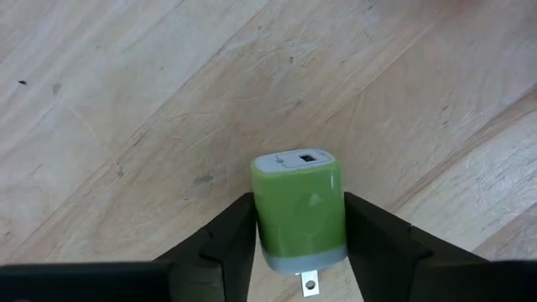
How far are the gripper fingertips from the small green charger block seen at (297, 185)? ~2.9 cm
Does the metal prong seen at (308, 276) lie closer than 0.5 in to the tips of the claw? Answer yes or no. No
